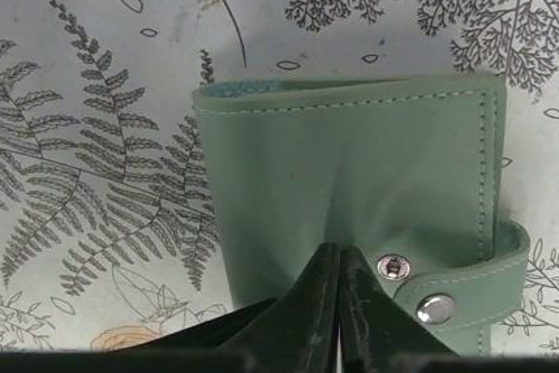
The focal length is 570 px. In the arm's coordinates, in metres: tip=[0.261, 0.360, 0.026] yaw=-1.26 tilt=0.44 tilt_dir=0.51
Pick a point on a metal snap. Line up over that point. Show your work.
Metal snap: at (439, 305)
Where the gripper would land: (346, 221)
Error right in the picture ≈ 0.027 m
Error up in the picture ≈ -0.016 m
Picture right, in the arm's axes = (cos(yaw), sin(yaw)) = (cos(-1.26), sin(-1.26)) = (0.306, -0.952)
Picture up, in the arm's axes = (-sin(yaw), cos(yaw)) = (0.952, 0.306)
Move = error right × picture right + error up × picture up = 0.027 × (0.306, -0.952) + (-0.016) × (0.952, 0.306) = (-0.007, -0.031) m
Target = tip + move = (0.261, 0.360) + (-0.007, -0.031) = (0.254, 0.329) m
Distance to move = √((-0.007)² + (-0.031)²) = 0.032 m
Already lined up (within 0.02 m)? 0.032 ≥ 0.02, so no
